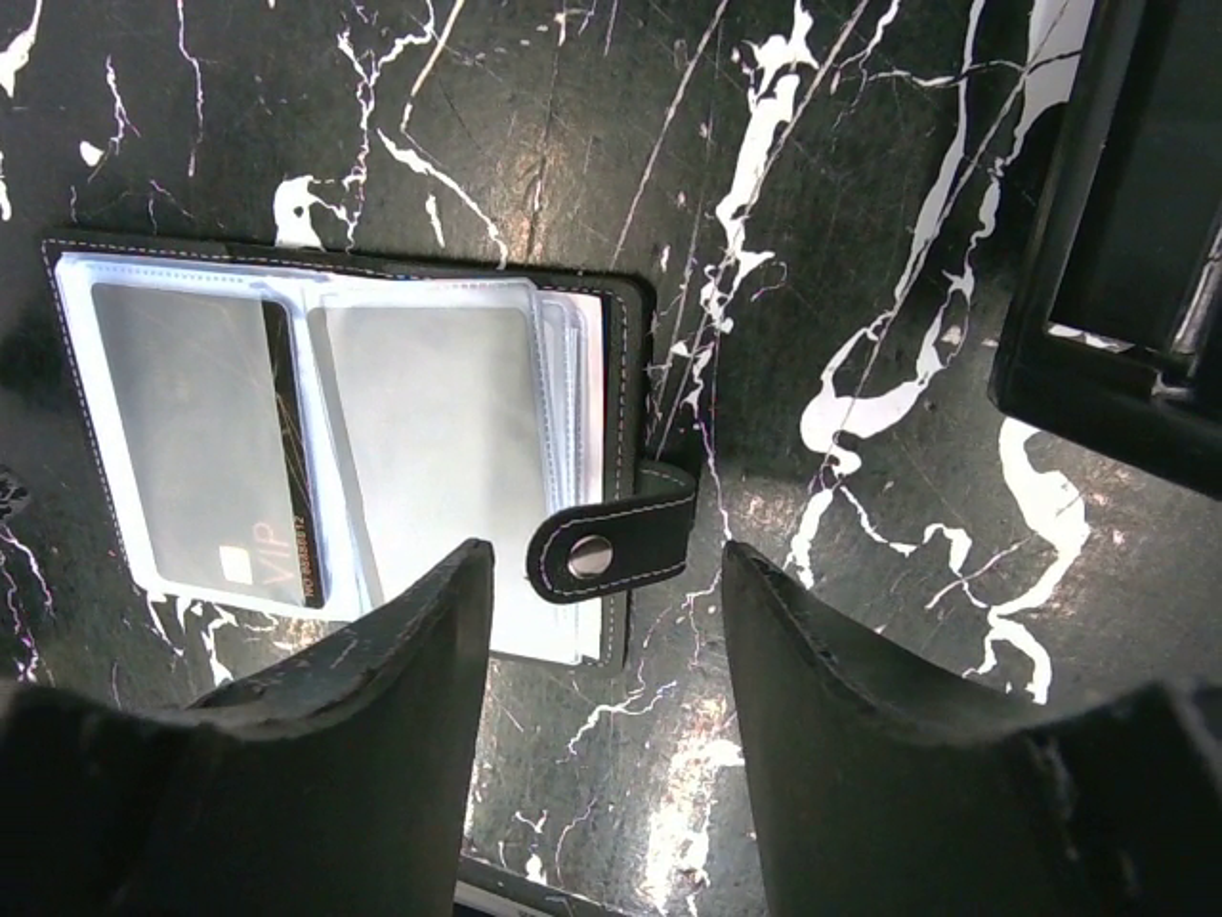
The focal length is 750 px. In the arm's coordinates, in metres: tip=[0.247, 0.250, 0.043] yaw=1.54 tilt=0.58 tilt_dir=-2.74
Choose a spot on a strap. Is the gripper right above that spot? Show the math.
Strap: at (604, 549)
Spot straight below the gripper: (609, 564)
Offset right in the picture ≈ -0.001 m
Offset up in the picture ≈ 0.003 m
Picture right, in the arm's axes = (cos(yaw), sin(yaw)) = (cos(1.54), sin(1.54)) = (0.031, 1.000)
Picture up, in the arm's axes = (-sin(yaw), cos(yaw)) = (-1.000, 0.031)
Move = offset right · picture right + offset up · picture up = -0.001 · (0.031, 1.000) + 0.003 · (-1.000, 0.031) = (-0.003, -0.001) m
New position = tip + move = (0.247, 0.250) + (-0.003, -0.001) = (0.244, 0.249) m
Length of the move = √((-0.003)² + (-0.001)²) = 0.003 m
Lined up (within 0.02 m)? 0.003 < 0.02, so yes
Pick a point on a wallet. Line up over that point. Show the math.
Wallet: at (312, 419)
Spot straight below the gripper: (609, 564)
Offset right in the picture ≈ -0.080 m
Offset up in the picture ≈ 0.019 m
Picture right, in the arm's axes = (cos(yaw), sin(yaw)) = (cos(1.54), sin(1.54)) = (0.031, 1.000)
Picture up, in the arm's axes = (-sin(yaw), cos(yaw)) = (-1.000, 0.031)
Move = offset right · picture right + offset up · picture up = -0.080 · (0.031, 1.000) + 0.019 · (-1.000, 0.031) = (-0.021, -0.079) m
New position = tip + move = (0.247, 0.250) + (-0.021, -0.079) = (0.226, 0.171) m
Length of the move = √((-0.021)² + (-0.079)²) = 0.082 m
Lined up already (within 0.02 m)? 0.082 ≥ 0.02, so no
